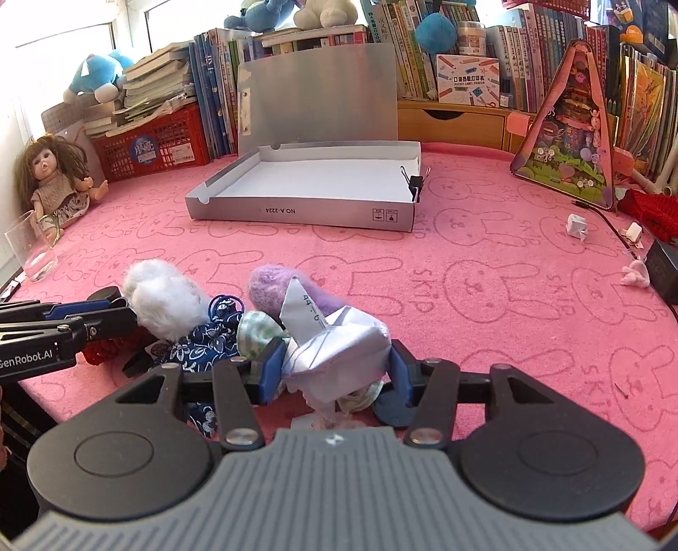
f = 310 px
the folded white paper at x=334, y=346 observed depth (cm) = 12.2
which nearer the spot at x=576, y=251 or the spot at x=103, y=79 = spot at x=576, y=251
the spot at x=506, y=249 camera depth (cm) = 29.2
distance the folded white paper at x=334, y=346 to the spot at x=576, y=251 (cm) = 31.4
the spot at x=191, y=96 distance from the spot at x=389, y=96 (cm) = 40.4
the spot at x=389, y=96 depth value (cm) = 48.6
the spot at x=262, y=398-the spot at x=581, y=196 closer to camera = spot at x=262, y=398
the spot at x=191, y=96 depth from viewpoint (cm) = 54.1
